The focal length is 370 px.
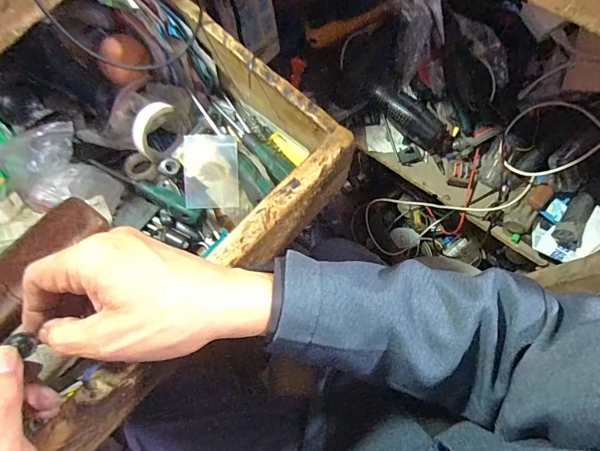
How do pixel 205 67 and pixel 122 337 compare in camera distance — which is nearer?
pixel 122 337

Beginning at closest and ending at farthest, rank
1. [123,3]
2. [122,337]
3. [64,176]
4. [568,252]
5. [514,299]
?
[122,337] < [514,299] < [123,3] < [64,176] < [568,252]

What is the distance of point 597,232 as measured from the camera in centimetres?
50.3

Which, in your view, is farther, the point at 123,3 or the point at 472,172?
the point at 472,172

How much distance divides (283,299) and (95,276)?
10.8cm

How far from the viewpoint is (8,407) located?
207 millimetres

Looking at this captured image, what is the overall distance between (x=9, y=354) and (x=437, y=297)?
279 mm

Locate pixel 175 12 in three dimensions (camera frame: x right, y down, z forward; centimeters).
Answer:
(-11.5, -19.6, 34.3)

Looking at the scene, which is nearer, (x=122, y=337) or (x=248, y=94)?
(x=122, y=337)

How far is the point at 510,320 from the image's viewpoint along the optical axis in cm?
27.3

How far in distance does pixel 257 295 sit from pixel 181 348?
54mm

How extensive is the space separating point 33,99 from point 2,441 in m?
0.338

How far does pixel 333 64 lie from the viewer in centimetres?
63.8

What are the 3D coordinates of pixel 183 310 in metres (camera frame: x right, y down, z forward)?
(-0.066, 0.048, 0.211)

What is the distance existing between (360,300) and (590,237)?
1.452 feet

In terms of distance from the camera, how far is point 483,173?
591 millimetres

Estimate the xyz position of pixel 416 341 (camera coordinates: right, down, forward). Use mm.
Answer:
(81, 81, 259)

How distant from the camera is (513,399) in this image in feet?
0.813

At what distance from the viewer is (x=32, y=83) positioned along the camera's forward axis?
1.268ft

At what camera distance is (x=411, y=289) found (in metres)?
0.271

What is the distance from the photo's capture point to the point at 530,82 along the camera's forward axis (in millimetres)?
566

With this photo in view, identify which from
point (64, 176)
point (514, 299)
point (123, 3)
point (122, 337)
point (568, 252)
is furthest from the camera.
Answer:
point (568, 252)
